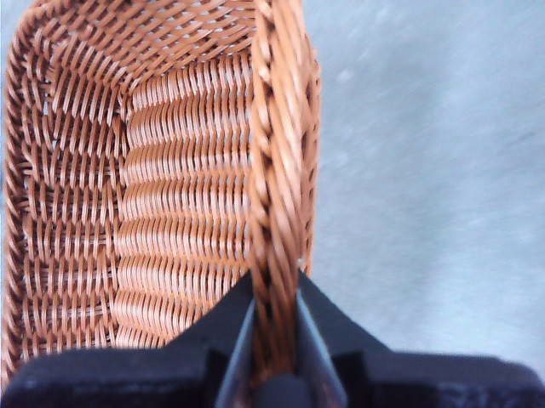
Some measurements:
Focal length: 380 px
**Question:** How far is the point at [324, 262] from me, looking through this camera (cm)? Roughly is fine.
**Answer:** 37 cm.

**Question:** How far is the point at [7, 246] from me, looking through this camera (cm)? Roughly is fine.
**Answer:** 22 cm.

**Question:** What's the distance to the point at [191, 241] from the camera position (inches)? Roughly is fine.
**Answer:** 8 in.

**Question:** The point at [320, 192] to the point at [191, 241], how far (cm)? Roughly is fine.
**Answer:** 20 cm.

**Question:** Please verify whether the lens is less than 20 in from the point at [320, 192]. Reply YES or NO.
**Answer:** YES.

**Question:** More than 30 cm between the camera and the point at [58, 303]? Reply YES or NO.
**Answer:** NO.

